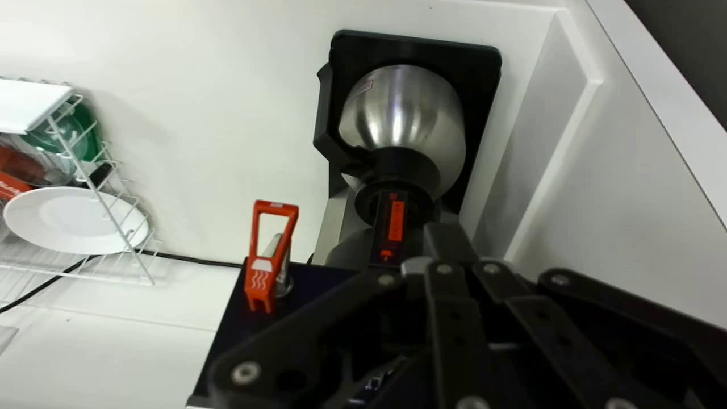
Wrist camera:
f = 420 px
(1) Find the depth of the surface at (450, 79). Give it in centimetres. Roughly is fine.
Solution: 53 cm
(2) The surface at (669, 106) — depth? Give it in centimetres. Roughly is fine.
Solution: 29 cm
(3) Tell me which of the red switch located at (397, 221) and the plate located at (69, 221) is more distant from the lens.
Solution: the plate
(4) How far away from the viewer does the surface at (586, 151) sit? Give it in centimetres. Roughly is fine.
Solution: 39 cm
